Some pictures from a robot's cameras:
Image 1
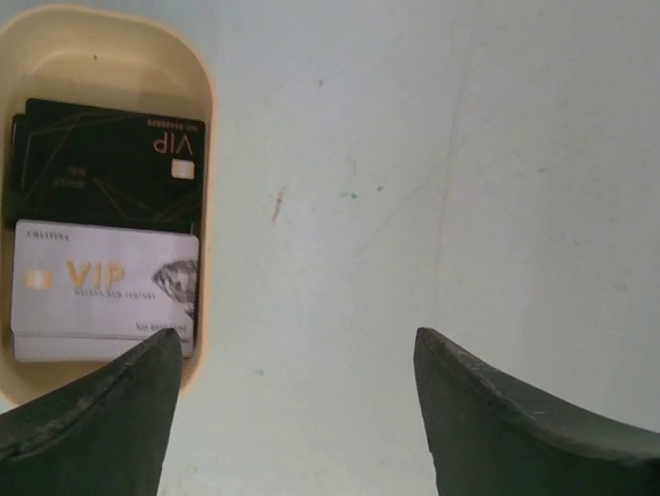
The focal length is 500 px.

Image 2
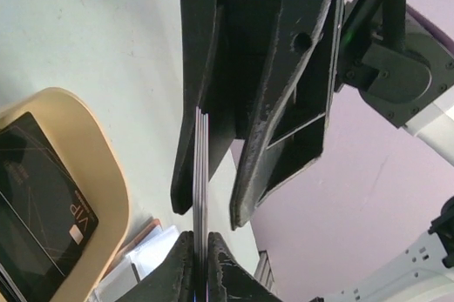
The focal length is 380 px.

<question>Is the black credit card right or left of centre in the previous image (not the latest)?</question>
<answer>Left.</answer>
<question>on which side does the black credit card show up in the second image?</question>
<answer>Left.</answer>
